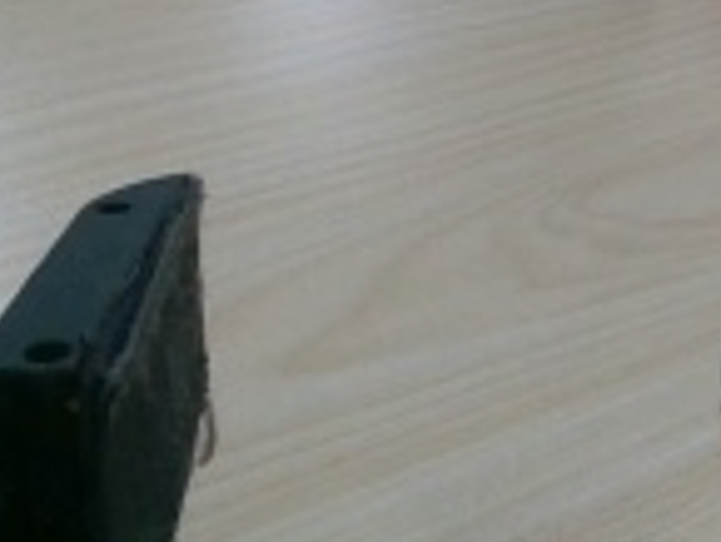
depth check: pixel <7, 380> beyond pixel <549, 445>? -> No.
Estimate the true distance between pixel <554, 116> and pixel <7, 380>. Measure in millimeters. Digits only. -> 236
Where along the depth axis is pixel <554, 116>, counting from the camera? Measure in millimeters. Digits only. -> 289
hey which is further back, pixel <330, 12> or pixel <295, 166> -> pixel <330, 12>
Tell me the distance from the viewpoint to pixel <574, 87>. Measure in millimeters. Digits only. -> 305
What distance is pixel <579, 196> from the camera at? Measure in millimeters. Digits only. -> 256
